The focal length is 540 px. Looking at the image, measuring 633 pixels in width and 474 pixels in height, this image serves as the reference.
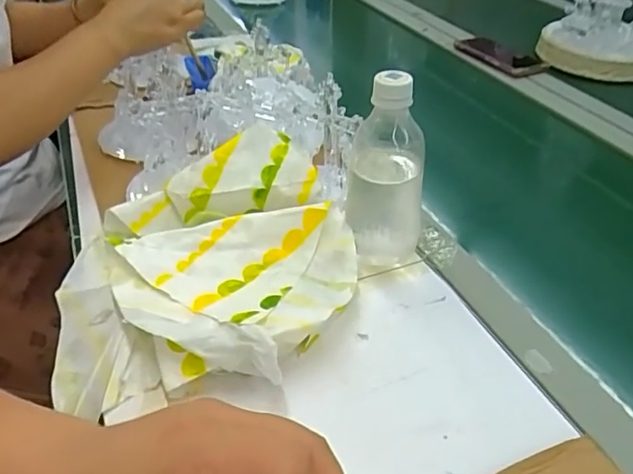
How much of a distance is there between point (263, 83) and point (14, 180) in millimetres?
354

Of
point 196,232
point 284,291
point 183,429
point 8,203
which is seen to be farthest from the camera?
point 8,203

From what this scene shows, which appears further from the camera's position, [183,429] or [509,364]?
[509,364]

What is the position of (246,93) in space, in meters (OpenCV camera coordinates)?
(-0.067, -0.138, 0.528)

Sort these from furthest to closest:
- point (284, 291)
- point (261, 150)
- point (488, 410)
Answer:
point (261, 150), point (284, 291), point (488, 410)

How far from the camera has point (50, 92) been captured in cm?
54.7

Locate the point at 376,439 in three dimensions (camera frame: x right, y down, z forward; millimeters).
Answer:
(41, 138, 367)

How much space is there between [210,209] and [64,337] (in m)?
0.16

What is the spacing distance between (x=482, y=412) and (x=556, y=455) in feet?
0.18

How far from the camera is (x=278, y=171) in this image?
20.70 inches

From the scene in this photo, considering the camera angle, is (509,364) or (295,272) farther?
(295,272)

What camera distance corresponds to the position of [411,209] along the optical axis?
19.44 inches

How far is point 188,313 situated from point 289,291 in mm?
79

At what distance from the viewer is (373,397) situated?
392mm

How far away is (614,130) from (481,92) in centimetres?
20.8

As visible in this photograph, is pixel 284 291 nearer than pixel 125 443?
No

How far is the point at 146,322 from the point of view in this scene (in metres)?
0.40

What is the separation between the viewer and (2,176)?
2.361 feet

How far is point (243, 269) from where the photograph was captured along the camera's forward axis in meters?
0.46

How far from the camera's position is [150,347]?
16.98 inches

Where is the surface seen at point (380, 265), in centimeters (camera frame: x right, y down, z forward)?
(5.9, 2.7, 50.3)

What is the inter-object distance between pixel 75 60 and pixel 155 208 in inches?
6.60

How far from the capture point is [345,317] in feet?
1.49
